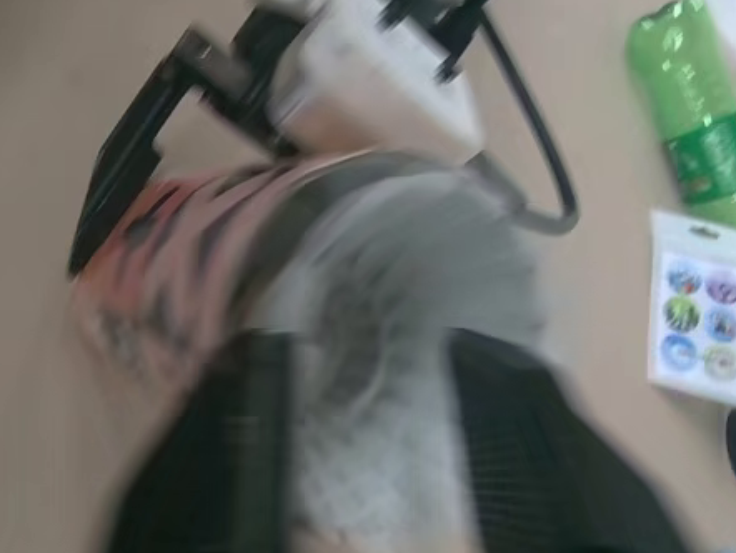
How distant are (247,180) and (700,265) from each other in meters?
0.443

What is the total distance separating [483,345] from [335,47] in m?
0.082

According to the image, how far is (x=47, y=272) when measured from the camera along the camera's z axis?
0.679ft

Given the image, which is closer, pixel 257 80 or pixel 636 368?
pixel 257 80

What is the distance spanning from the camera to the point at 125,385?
215 millimetres

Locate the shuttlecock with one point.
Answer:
[405, 302]

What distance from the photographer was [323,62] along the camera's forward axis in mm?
143

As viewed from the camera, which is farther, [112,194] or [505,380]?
[112,194]

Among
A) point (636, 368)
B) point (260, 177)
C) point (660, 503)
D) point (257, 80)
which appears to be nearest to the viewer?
point (660, 503)

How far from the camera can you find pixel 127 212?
19.1cm

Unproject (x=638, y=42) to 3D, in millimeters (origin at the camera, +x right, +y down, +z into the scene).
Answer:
(212, -185, 532)

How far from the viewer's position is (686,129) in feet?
1.720

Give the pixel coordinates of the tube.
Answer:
[174,250]

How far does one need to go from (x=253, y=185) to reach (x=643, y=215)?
42.7cm

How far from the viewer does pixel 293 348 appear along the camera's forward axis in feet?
0.286

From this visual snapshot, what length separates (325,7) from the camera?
152mm

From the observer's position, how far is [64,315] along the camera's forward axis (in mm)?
207

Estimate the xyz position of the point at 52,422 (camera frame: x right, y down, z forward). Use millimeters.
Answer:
(-100, 46, 197)

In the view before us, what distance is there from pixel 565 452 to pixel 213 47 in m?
0.155
